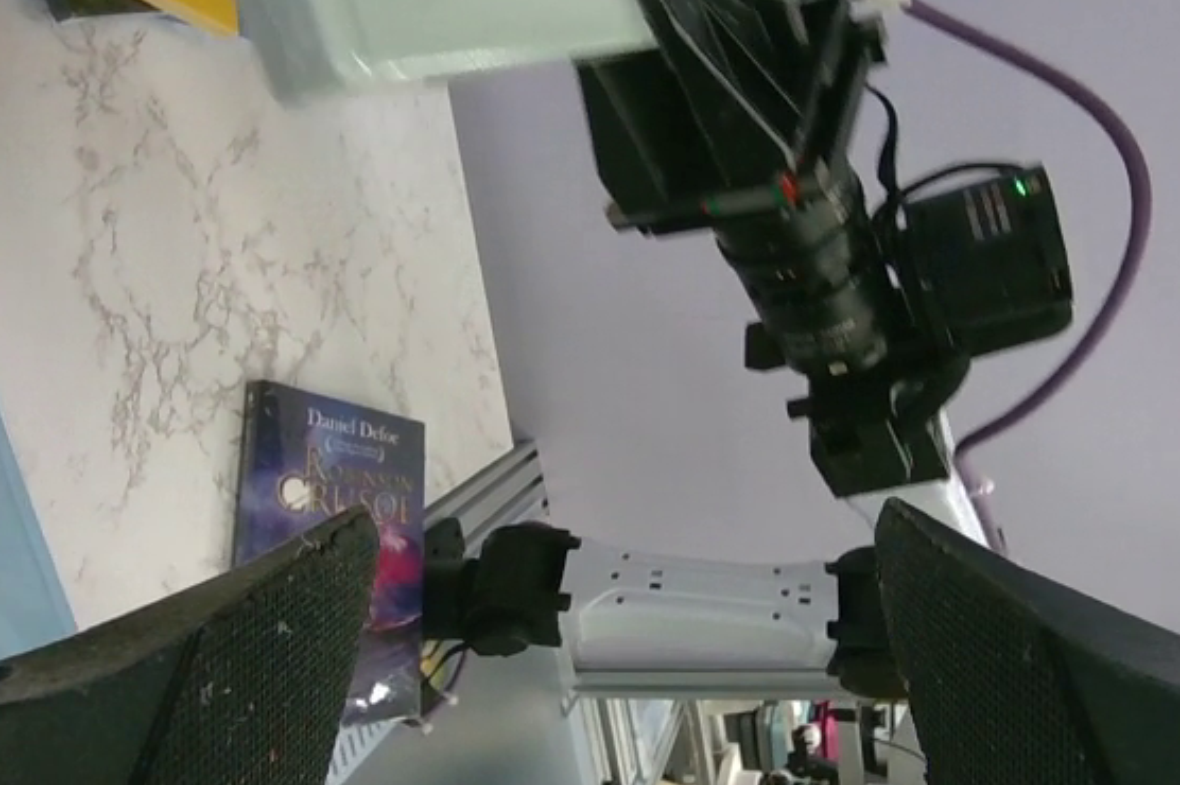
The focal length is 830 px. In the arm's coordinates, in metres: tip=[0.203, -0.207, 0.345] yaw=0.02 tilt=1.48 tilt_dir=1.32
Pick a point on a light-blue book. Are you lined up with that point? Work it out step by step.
Light-blue book: at (3, 597)
Where the gripper would land, going straight down: left of the image
Gap right in the image ~ 0.118 m
Gap up in the image ~ 0.025 m
Image right, in the arm's axes = (cos(yaw), sin(yaw)) = (cos(0.02), sin(0.02)) = (1.000, 0.020)
Image up, in the arm's axes = (-sin(yaw), cos(yaw)) = (-0.020, 1.000)
Move = gap right * image right + gap up * image up = 0.118 * (1.000, 0.020) + 0.025 * (-0.020, 1.000) = (0.117, 0.027) m
Target = tip + move = (0.203, -0.207) + (0.117, 0.027) = (0.320, -0.180) m
Length of the move = sqrt(0.117**2 + 0.027**2) = 0.120 m
Lined up (within 0.02 m)? 0.120 >= 0.02, so no
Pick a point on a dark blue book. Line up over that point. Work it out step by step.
Dark blue book: at (323, 455)
Where the gripper would land, going straight down: left of the image
Gap right in the image ~ 0.285 m
Gap up in the image ~ 0.146 m
Image right, in the arm's axes = (cos(yaw), sin(yaw)) = (cos(0.02), sin(0.02)) = (1.000, 0.020)
Image up, in the arm's axes = (-sin(yaw), cos(yaw)) = (-0.020, 1.000)
Move = gap right * image right + gap up * image up = 0.285 * (1.000, 0.020) + 0.146 * (-0.020, 1.000) = (0.282, 0.152) m
Target = tip + move = (0.203, -0.207) + (0.282, 0.152) = (0.485, -0.055) m
Length of the move = sqrt(0.282**2 + 0.152**2) = 0.320 m
Already lined up (within 0.02 m)? 0.320 >= 0.02, so no
